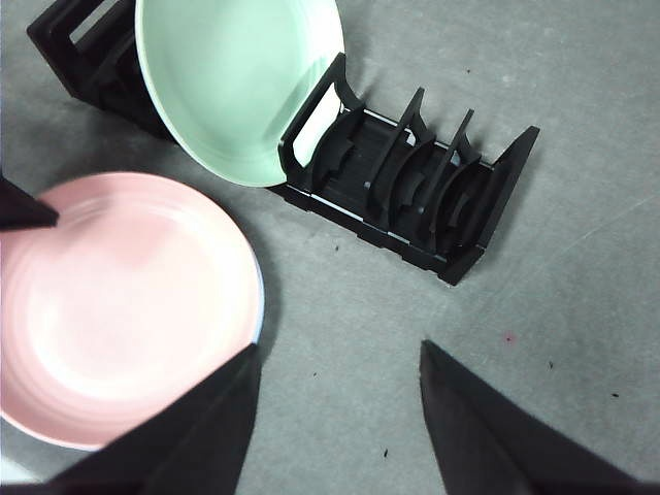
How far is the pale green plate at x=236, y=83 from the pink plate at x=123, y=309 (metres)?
Approximately 0.201 metres
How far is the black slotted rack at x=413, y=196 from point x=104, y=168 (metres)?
Approximately 0.277 metres
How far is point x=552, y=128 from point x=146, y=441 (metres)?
Approximately 0.478 metres
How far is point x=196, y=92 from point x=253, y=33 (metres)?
Approximately 0.078 metres
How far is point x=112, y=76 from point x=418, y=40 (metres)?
Approximately 0.305 metres
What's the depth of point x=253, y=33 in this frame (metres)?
Approximately 0.381 metres
